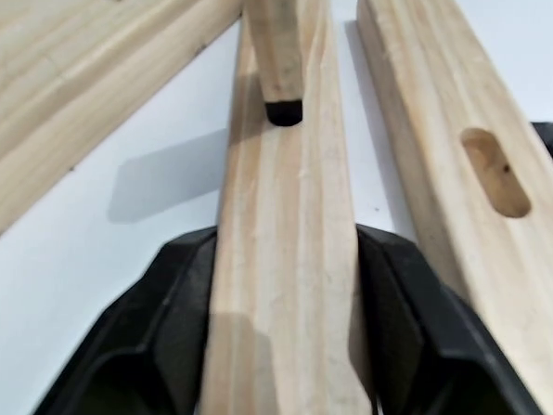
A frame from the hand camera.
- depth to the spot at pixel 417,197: 0.09 meters.
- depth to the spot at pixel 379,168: 0.10 meters.
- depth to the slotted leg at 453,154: 0.08 meters.
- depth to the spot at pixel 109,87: 0.12 meters.
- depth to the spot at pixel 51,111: 0.11 meters.
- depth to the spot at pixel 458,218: 0.07 meters.
